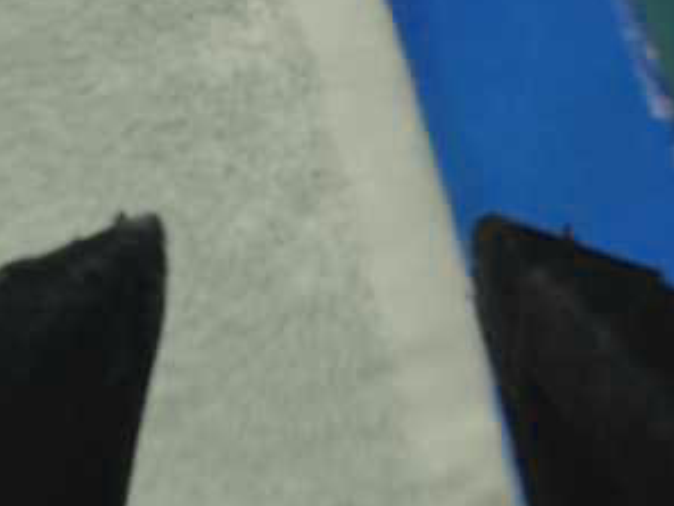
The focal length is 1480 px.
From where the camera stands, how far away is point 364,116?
10.89 inches

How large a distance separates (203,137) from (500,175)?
2.49 inches

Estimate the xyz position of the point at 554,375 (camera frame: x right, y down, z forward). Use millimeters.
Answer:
(18, 10, 125)

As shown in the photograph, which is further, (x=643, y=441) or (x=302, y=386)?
(x=302, y=386)

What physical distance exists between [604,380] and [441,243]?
17.6 cm

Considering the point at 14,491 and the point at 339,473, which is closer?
the point at 14,491

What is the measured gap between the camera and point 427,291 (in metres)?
0.286

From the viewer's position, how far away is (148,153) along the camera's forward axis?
26.8 centimetres

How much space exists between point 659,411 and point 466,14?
0.198m

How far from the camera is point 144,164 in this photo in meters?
0.268

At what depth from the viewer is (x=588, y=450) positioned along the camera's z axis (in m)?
0.121

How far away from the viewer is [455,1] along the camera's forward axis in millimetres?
286

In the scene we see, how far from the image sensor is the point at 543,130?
29.6 cm

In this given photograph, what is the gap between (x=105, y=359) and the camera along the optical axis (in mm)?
121

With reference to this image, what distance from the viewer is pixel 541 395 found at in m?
0.132

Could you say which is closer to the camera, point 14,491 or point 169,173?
point 14,491

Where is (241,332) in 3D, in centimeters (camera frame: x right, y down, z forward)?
(-1.8, 1.5, 27.9)

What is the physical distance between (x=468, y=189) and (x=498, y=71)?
2.4 centimetres

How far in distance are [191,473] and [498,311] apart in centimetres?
15.1

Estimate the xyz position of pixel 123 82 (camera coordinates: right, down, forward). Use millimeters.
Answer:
(-38, -31, 264)

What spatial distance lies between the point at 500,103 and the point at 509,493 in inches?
3.09
